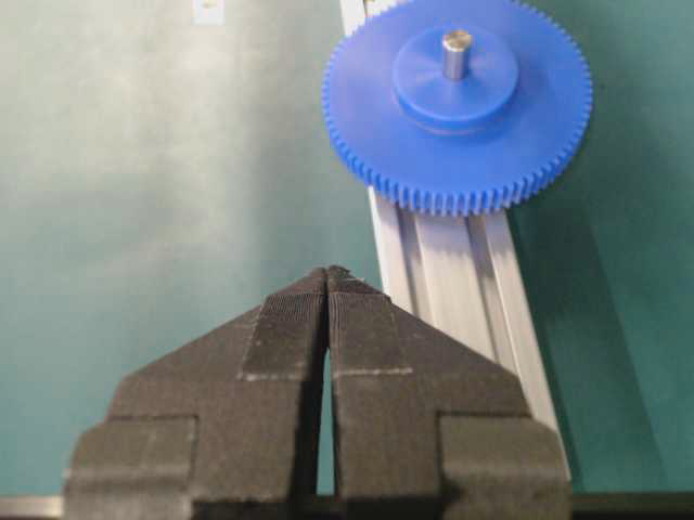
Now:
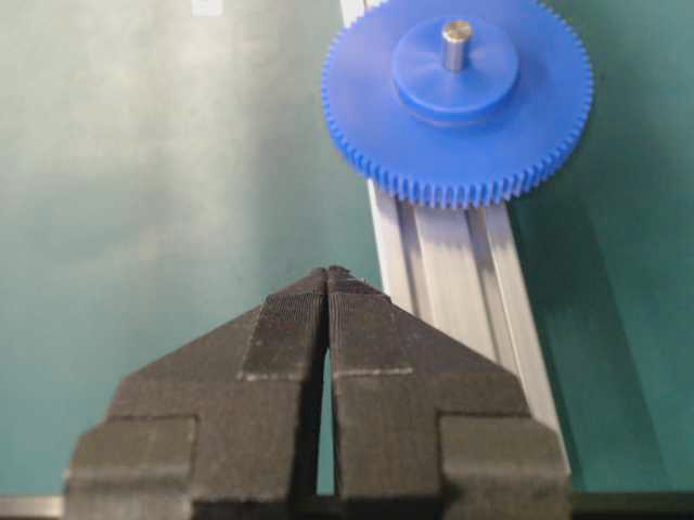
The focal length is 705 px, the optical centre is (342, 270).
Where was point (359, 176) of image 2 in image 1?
[360, 183]
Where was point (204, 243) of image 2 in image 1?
[205, 250]
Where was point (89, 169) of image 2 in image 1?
[90, 176]
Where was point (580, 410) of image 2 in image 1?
[581, 416]
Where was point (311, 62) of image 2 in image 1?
[312, 70]
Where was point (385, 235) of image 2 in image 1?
[386, 242]
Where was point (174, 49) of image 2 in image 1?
[175, 57]
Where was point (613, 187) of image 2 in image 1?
[612, 195]
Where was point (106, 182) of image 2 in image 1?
[108, 189]
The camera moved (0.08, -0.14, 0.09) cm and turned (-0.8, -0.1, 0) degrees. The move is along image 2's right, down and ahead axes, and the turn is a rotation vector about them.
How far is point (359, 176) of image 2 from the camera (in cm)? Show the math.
Same point in image 1: (360, 183)
Lens distortion: small
Without the rotation = (360, 183) rotated by (0.8, 0.1, 0) degrees = (361, 173)
Disparity in y = 173 − 176 = -3 px, too small to triangulate
Depth by eye ≈ 34.1 cm
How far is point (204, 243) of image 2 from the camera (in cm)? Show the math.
Same point in image 1: (205, 250)
Lens distortion: small
Without the rotation = (205, 250) rotated by (0.8, 0.1, 0) degrees = (206, 240)
Disparity in y = 240 − 243 = -3 px, too small to triangulate
Depth by eye ≈ 32.9 cm
